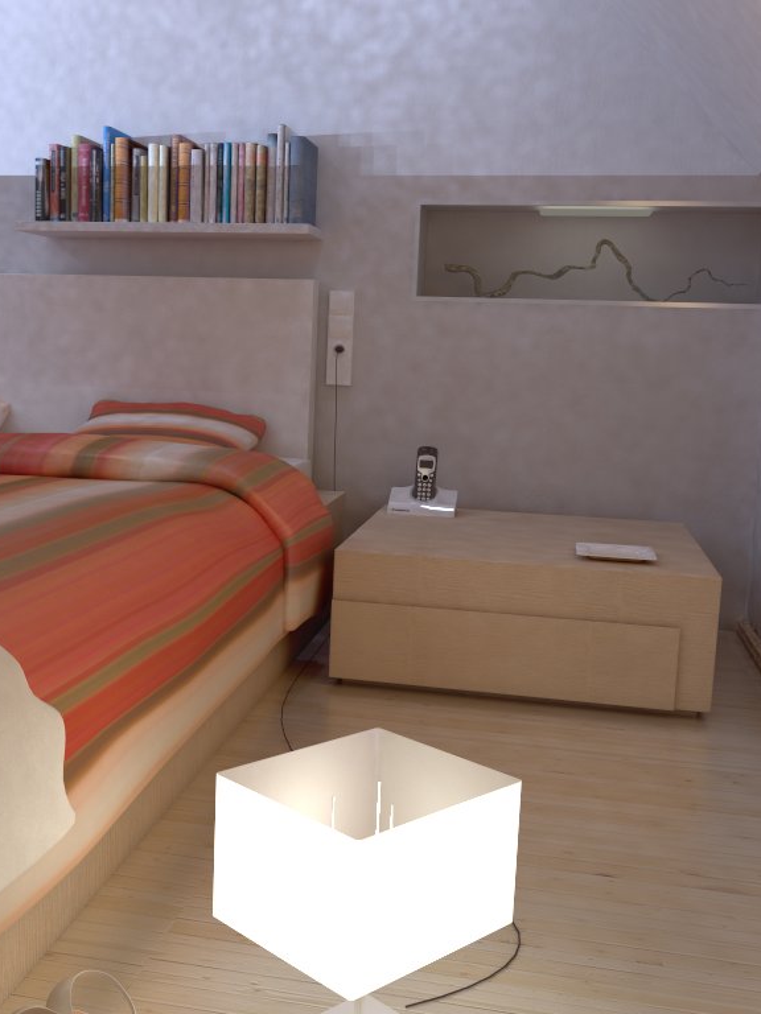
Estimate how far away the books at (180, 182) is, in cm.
354.9
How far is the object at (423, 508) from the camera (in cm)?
340.5
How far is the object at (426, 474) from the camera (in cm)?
341.5
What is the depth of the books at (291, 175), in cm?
348.3
